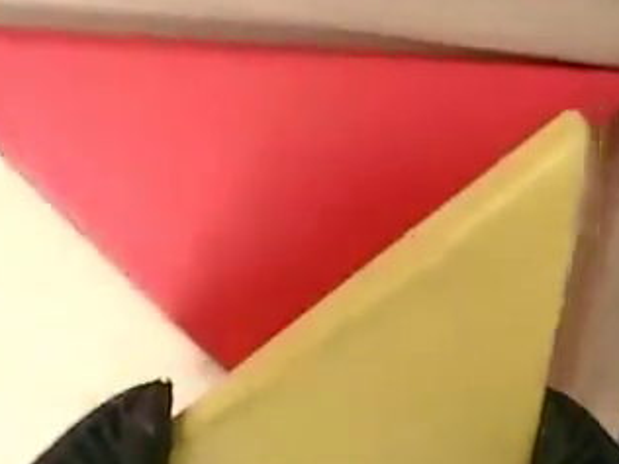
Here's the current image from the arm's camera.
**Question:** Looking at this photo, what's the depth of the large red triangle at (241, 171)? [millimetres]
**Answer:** 117

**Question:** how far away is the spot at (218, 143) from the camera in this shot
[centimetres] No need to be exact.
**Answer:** 12

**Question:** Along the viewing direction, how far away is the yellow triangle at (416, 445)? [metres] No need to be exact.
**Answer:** 0.11

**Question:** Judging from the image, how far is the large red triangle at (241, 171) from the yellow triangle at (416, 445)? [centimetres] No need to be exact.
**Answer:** 4

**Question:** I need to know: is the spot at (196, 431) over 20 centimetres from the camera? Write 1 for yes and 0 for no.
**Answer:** 0

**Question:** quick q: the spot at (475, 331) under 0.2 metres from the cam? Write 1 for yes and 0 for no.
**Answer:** 1

